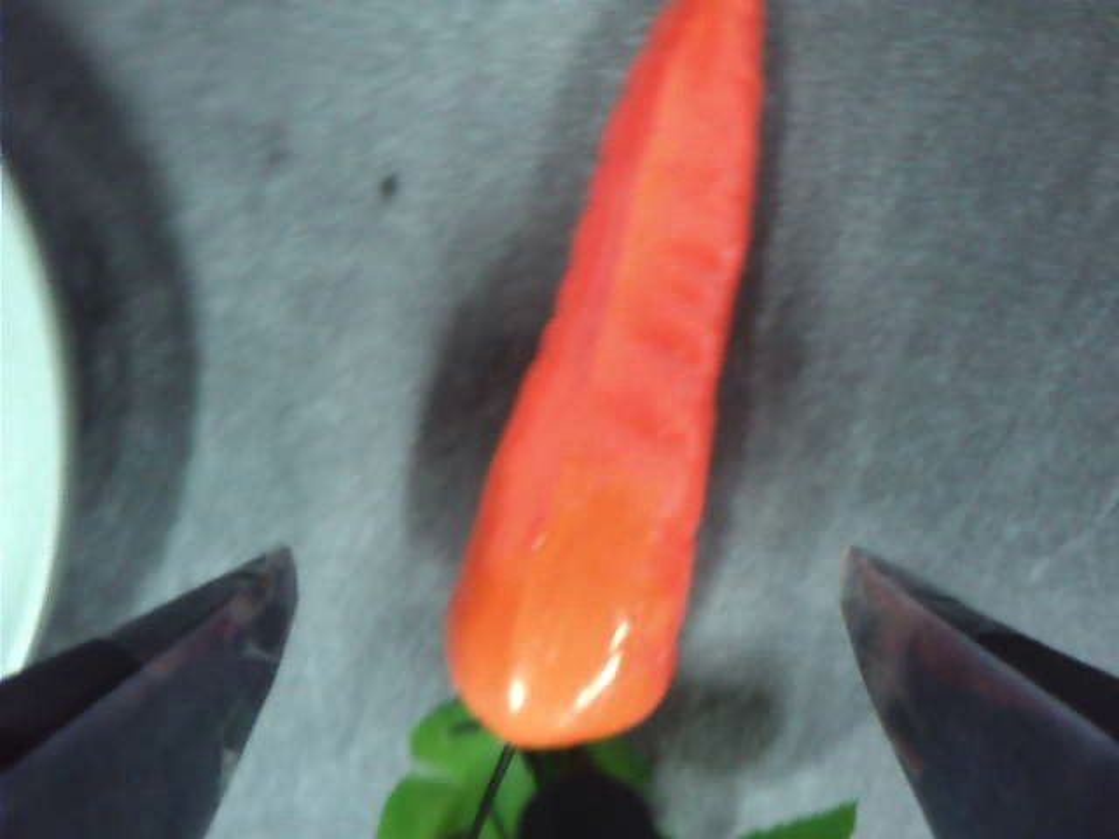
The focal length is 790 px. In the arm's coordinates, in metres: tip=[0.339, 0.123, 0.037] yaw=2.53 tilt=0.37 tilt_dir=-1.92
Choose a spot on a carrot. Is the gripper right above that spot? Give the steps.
Carrot: at (612, 422)
Spot straight below the gripper: (572, 569)
Offset right in the picture ≈ 0.007 m
Offset up in the picture ≈ 0.025 m
Picture right, in the arm's axes = (cos(yaw), sin(yaw)) = (cos(2.53), sin(2.53)) = (-0.819, 0.574)
Picture up, in the arm's axes = (-sin(yaw), cos(yaw)) = (-0.574, -0.819)
Move = offset right · picture right + offset up · picture up = 0.007 · (-0.819, 0.574) + 0.025 · (-0.574, -0.819) = (-0.020, -0.016) m
Goal = tip + move = (0.339, 0.123) + (-0.020, -0.016) = (0.319, 0.107) m
Distance to move = √((-0.020)² + (-0.016)²) = 0.026 m
Lined up (within 0.02 m)? 0.026 ≥ 0.02, so no
